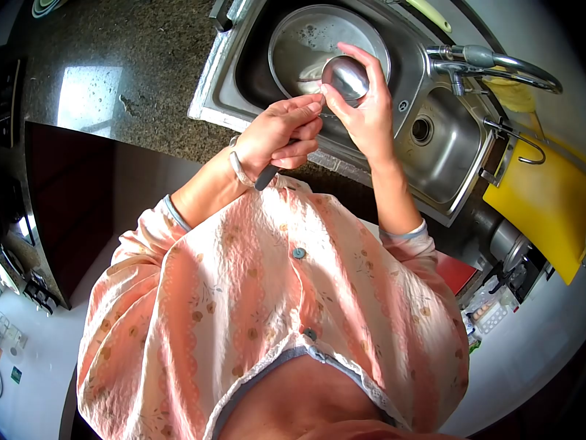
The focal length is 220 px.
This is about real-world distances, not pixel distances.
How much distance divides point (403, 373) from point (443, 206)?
24.80 inches

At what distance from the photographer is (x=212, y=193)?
24.9 cm

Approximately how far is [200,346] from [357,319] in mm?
132

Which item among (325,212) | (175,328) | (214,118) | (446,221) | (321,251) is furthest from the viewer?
(446,221)

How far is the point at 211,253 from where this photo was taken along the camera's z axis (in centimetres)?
20.8

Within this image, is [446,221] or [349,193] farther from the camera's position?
[446,221]

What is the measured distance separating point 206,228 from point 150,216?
8.8 cm

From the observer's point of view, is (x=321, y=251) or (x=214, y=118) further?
(x=214, y=118)

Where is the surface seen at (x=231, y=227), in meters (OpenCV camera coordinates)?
(-0.067, 0.008, 0.239)

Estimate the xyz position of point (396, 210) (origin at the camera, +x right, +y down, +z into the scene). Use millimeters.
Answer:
(148, -14, 298)

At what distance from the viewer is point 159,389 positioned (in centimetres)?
10.0

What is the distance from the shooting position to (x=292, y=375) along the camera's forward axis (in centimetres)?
14.2

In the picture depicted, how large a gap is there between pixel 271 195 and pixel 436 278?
0.250 m

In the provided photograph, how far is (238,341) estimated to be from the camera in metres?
0.149

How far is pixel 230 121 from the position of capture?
0.408 meters

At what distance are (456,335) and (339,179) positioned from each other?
16.29 inches

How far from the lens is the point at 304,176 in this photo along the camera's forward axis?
490 millimetres

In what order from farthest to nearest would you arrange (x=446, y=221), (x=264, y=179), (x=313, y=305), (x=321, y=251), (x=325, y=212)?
1. (x=446, y=221)
2. (x=325, y=212)
3. (x=264, y=179)
4. (x=321, y=251)
5. (x=313, y=305)

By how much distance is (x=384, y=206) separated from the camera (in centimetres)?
31.5

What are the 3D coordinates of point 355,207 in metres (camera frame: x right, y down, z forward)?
(0.163, -0.032, 0.566)

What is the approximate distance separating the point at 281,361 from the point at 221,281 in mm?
86

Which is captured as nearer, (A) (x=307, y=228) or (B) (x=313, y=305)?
(B) (x=313, y=305)

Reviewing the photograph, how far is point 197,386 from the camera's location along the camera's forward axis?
4.56 inches
